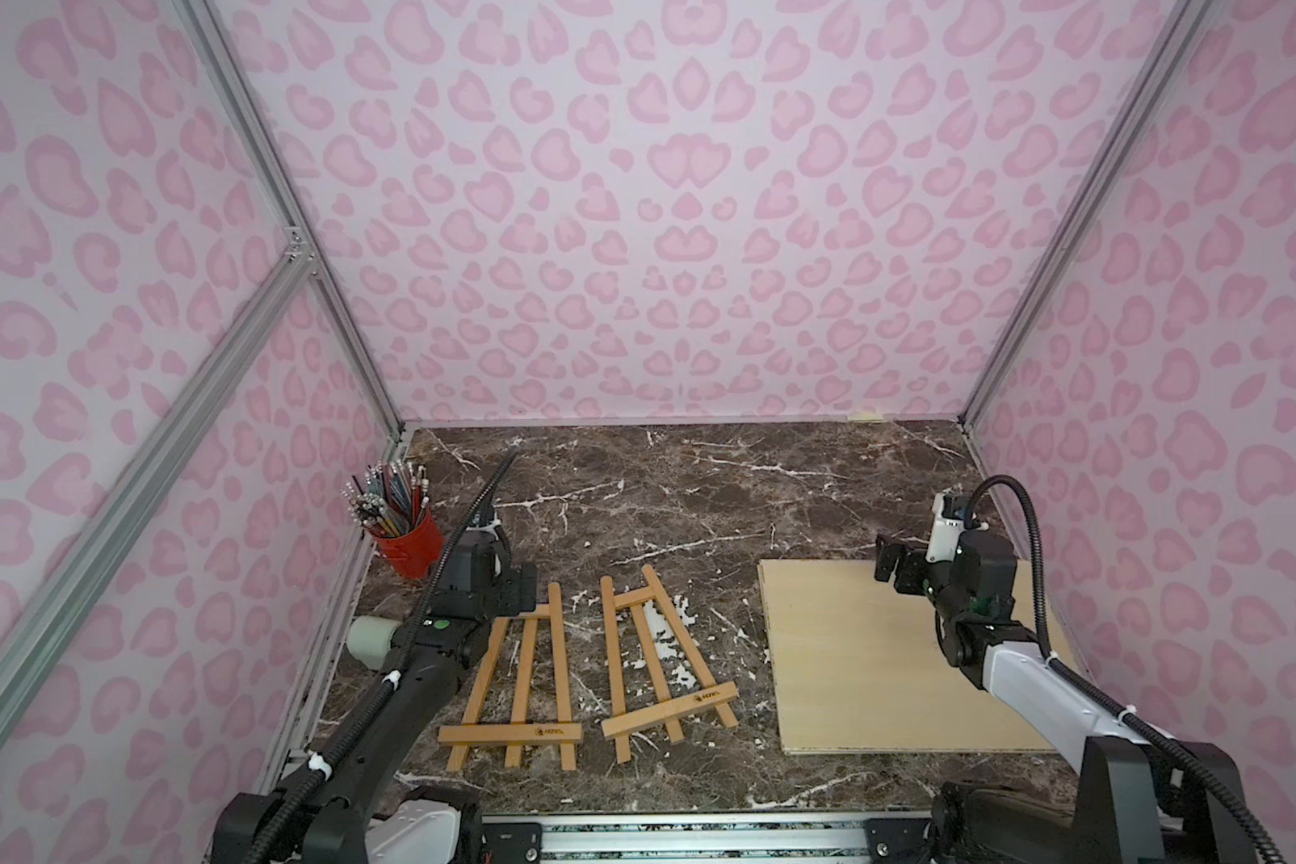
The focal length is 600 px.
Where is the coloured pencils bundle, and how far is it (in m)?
(391, 498), 0.971 m
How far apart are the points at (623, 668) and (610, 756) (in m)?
0.125
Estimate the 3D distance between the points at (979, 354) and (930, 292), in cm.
19.1
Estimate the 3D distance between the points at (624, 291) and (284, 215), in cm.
52.6
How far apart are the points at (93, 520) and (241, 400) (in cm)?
28.3
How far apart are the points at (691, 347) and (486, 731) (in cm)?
74.1
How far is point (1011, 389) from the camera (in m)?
1.158
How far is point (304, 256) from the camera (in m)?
0.928
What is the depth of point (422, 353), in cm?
114.8
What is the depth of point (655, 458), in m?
1.176
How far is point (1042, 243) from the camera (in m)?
0.985
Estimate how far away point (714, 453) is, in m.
1.182
